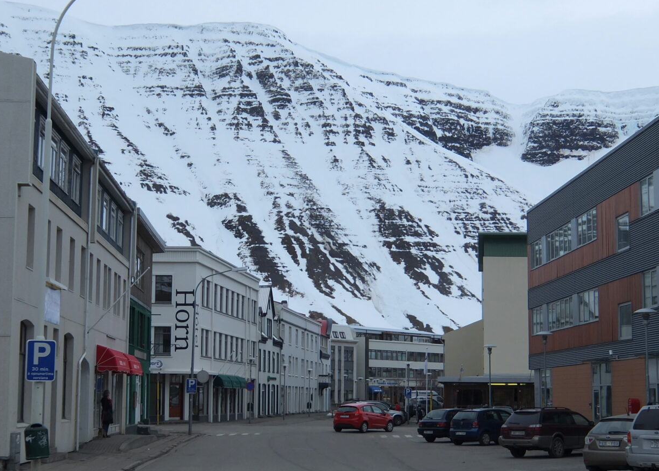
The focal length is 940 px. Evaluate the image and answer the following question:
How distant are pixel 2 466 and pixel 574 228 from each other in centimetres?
3002

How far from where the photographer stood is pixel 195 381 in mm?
45226

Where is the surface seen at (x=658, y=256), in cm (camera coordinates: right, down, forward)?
(1170, 76, 3362)

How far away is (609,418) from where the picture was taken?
21.5 metres

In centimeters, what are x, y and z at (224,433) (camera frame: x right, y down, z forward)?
(-525, 989, 4672)

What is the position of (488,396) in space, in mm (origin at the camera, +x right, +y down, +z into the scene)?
(12196, 12369, 72355)

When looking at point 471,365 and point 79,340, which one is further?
point 471,365

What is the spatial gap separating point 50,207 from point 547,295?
2980 cm

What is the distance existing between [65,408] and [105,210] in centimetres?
977

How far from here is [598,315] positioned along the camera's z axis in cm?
4025

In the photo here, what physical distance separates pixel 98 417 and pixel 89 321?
5136mm

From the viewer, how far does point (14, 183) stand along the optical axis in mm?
21774

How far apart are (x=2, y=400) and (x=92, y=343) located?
11.8 metres

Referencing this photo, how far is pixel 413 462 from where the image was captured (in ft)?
87.4

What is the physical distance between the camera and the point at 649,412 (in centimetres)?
1879

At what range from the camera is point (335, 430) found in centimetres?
4896

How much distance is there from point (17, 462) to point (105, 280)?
15366mm

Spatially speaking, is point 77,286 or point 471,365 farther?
point 471,365

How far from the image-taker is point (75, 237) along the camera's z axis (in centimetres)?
2896

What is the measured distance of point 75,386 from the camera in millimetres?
29204

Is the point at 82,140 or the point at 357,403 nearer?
the point at 82,140

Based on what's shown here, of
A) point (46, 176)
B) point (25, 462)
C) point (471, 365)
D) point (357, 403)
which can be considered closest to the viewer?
point (46, 176)

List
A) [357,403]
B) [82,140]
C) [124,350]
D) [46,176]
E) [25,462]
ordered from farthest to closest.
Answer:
[357,403]
[124,350]
[82,140]
[25,462]
[46,176]
